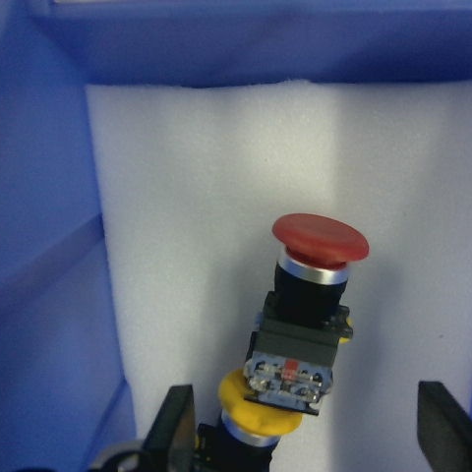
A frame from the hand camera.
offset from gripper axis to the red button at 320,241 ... right by 6 millimeters / up by 55 millimeters
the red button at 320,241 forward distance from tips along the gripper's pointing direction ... 13 millimeters
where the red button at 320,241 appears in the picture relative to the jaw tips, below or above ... above
